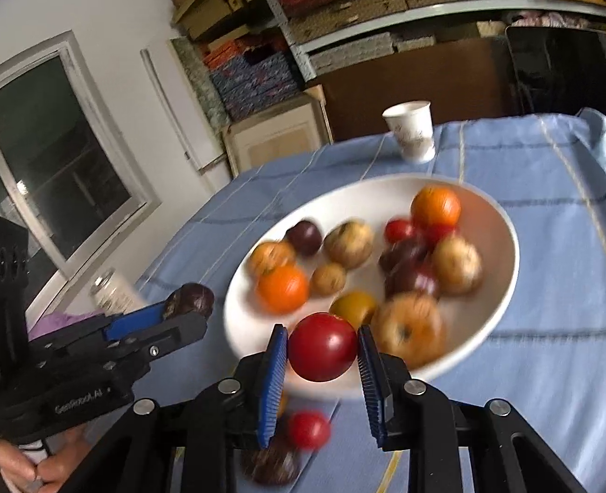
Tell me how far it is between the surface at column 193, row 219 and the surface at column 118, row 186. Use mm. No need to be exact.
987
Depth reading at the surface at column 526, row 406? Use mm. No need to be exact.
111
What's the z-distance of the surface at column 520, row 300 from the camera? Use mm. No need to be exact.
167
